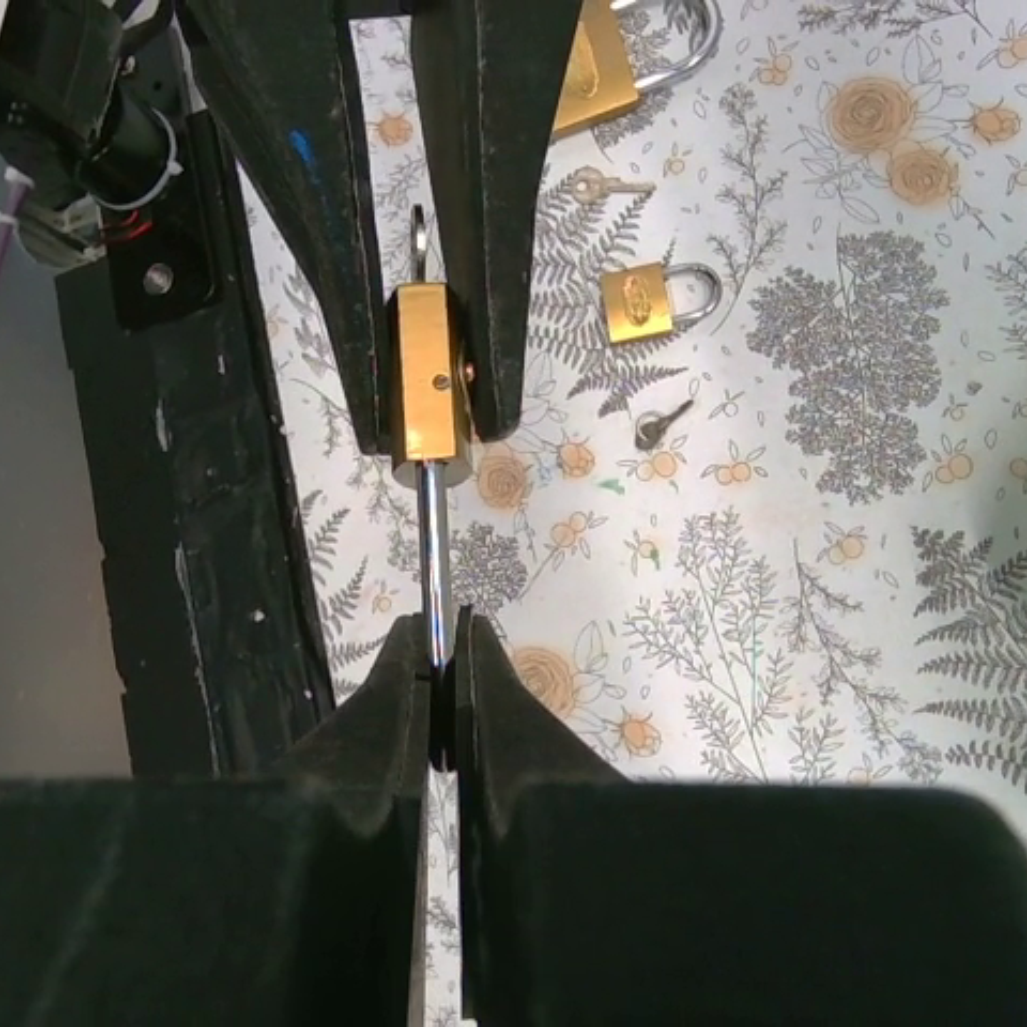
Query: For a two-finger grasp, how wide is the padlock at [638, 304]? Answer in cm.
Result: Around 3.5 cm, I'd say.
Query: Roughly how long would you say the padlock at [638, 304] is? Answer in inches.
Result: Approximately 2.3 in.
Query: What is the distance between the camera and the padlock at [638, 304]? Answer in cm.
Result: I'd say 41.8 cm.
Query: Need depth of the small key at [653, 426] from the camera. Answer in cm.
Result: That's 41.9 cm.
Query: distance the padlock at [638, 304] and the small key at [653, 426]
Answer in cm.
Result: That's roughly 6.1 cm.
